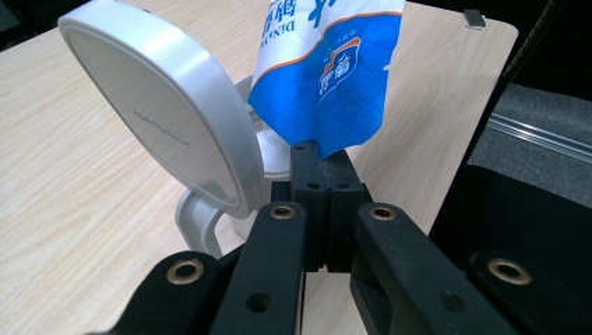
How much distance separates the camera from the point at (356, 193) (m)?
0.088
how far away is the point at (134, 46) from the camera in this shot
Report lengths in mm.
74
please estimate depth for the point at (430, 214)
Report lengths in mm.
240
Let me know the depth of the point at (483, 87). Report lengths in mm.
334
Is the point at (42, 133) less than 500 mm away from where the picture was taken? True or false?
true
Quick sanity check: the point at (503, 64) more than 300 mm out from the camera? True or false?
true
